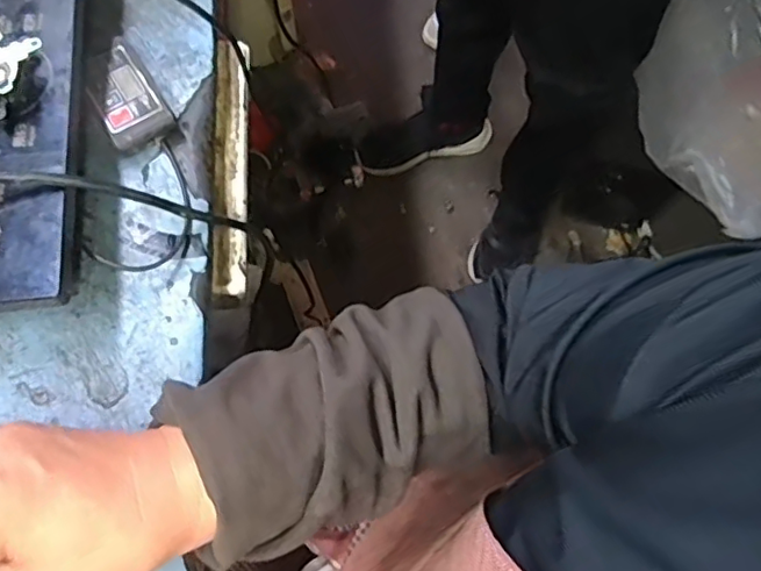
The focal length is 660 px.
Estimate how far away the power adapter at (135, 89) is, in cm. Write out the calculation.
Endpoints: (113, 39), (170, 131)
Physical span: about 7.7 cm
Span in the image = sqrt((170 - 113)^2 + (131 - 39)^2) = 108 px
Distance = focal length * physical span / span in the image = 660 * 7.7 / 108 = 47.1 cm
